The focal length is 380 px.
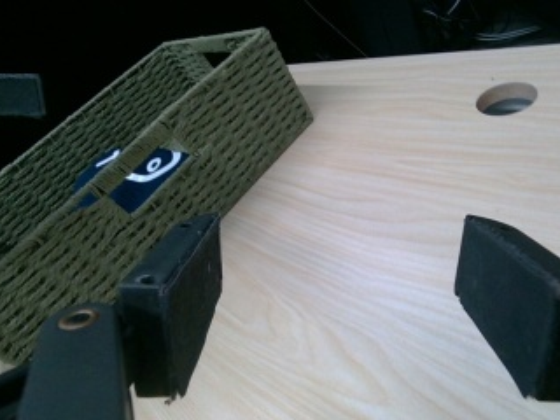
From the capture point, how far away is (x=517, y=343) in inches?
2.83

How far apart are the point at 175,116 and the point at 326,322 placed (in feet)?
0.758

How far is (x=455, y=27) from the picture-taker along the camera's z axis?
4.910 feet

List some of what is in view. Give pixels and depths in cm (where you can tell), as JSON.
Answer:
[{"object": "cloth", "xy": [139, 175]}, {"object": "basket", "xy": [221, 112], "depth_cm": 38.7}]

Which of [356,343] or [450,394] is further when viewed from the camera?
[356,343]

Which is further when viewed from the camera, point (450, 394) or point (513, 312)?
point (450, 394)

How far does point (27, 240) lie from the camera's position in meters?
0.306

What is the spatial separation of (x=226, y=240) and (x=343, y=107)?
212mm

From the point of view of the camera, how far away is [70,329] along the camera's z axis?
6.3 centimetres

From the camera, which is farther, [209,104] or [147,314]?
[209,104]

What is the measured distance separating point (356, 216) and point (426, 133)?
0.360 feet

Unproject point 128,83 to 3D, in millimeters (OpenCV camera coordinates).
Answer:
(-219, -185, 565)

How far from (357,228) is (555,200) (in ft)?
0.463

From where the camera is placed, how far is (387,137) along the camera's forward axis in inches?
14.77

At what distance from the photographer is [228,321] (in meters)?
0.314

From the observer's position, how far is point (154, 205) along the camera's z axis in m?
0.365

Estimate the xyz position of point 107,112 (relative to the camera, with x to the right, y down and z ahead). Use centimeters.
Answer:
(-24.6, -13.9, 55.8)

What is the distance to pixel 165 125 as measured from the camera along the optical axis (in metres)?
0.355
